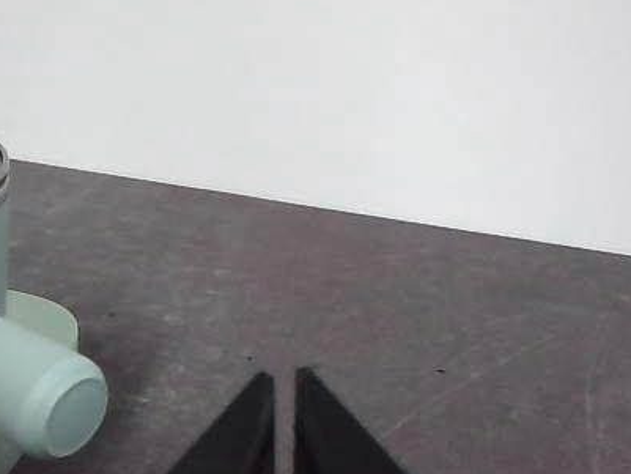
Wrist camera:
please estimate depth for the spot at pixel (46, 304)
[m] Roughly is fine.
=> approximately 0.37m
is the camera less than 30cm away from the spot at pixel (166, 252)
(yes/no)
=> no
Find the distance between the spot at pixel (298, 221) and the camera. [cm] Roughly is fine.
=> approximately 71cm
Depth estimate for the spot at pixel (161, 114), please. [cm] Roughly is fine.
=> approximately 73cm
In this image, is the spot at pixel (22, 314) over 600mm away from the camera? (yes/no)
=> no
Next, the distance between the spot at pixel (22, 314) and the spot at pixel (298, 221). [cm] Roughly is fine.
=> approximately 38cm
